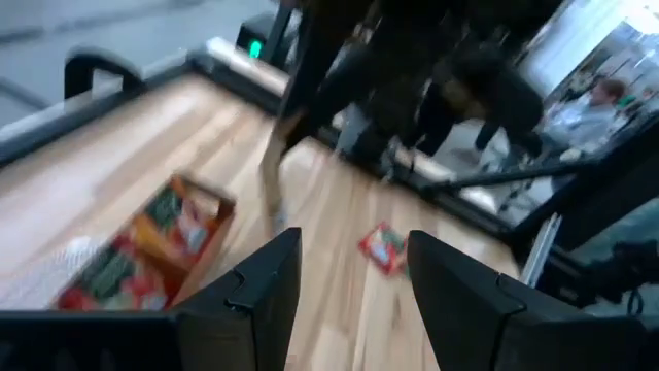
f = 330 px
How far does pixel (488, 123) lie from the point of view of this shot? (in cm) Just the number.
16.7
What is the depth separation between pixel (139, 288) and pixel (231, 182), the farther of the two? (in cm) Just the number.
19.4
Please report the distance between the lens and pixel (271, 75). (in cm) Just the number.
75.4
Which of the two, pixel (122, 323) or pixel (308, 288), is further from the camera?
pixel (308, 288)
